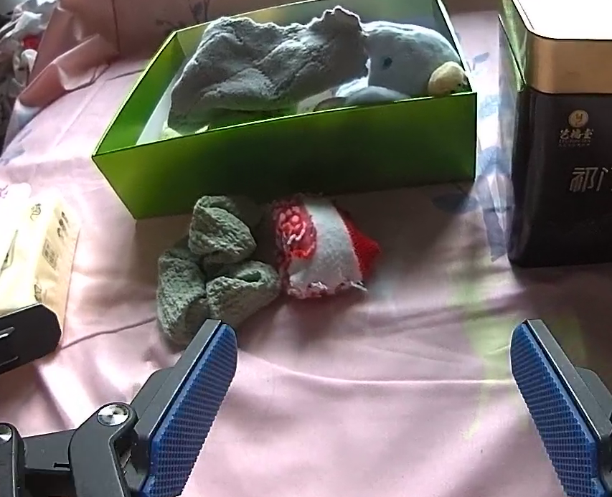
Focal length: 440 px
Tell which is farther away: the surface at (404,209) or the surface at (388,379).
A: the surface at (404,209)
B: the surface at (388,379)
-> A
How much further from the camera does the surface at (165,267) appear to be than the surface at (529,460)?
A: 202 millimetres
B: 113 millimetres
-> B
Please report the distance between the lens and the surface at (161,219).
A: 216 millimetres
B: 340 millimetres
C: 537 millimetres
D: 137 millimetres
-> B
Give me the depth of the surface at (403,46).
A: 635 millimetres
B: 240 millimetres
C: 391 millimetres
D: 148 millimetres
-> B
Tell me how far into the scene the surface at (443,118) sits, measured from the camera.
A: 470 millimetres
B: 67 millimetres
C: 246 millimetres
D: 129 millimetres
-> C
